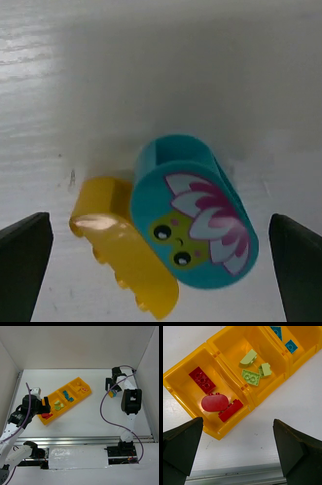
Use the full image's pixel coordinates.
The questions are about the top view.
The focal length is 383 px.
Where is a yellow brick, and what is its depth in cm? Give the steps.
Pixel: (122, 259)
Endpoints: (89, 179), (151, 313)
Apparent size = √((151 - 89)² + (313 - 179)²) = 148 px
Actual size ≈ 6.4 cm
Distance from the camera = focal length · actual size / apparent size = 383 · 6.4 / 148 = 16.6 cm
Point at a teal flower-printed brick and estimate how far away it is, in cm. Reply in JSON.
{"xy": [195, 225], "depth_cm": 14.8}
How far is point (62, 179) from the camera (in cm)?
17.2
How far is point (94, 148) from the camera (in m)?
0.17
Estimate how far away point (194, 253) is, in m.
0.15
